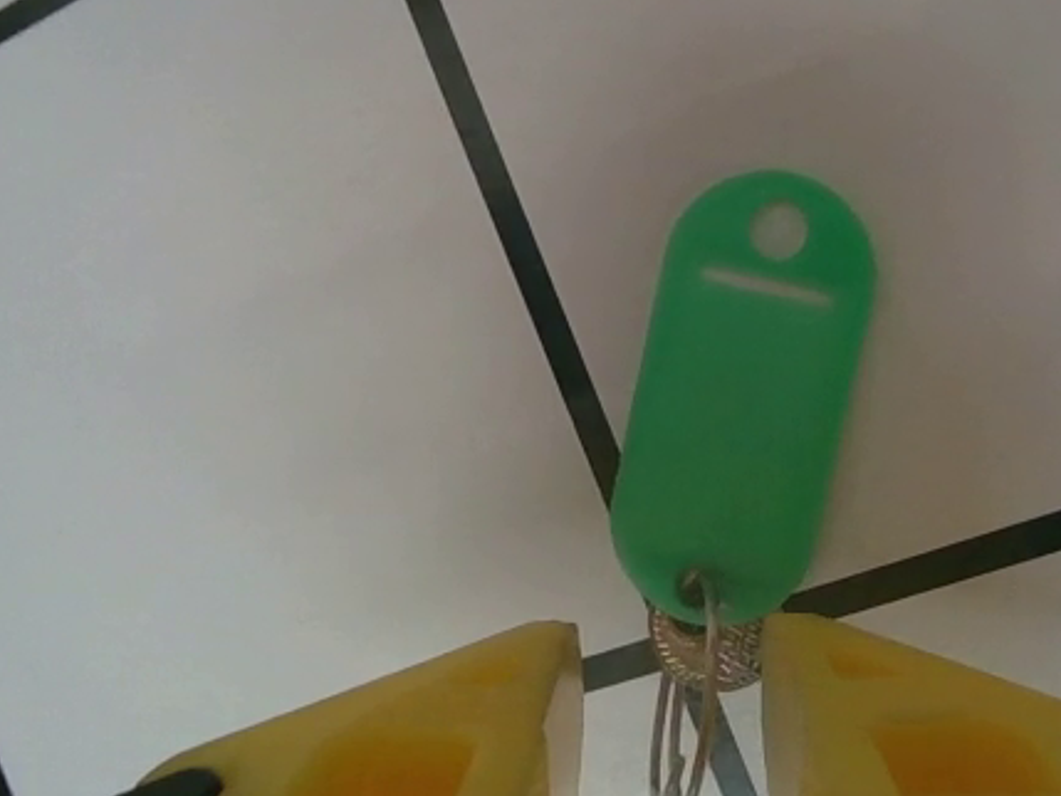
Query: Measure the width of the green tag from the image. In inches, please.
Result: about 0.9 inches
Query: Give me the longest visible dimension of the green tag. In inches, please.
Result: about 1.9 inches
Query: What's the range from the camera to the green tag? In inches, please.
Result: about 4.1 inches
